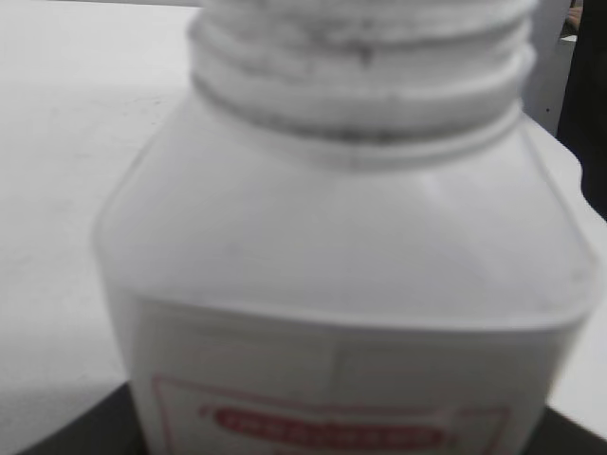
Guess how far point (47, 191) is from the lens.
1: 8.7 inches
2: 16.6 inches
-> 1
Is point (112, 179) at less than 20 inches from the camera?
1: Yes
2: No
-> 1
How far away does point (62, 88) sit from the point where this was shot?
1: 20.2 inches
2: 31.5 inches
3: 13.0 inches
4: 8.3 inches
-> 3
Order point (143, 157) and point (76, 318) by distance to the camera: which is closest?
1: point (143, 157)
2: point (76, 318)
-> 2
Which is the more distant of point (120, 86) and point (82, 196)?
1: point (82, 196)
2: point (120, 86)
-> 2
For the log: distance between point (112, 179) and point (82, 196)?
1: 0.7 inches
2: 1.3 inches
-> 1
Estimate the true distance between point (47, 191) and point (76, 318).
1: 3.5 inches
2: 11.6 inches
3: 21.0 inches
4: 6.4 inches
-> 1
